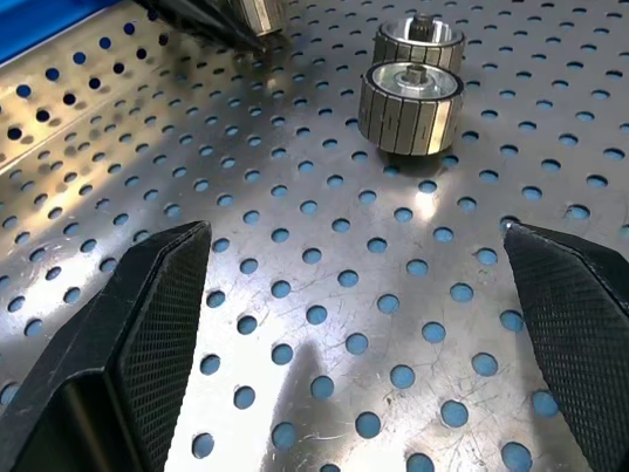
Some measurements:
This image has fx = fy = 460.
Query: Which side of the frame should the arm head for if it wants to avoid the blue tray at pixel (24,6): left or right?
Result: right
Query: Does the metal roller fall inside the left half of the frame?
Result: no
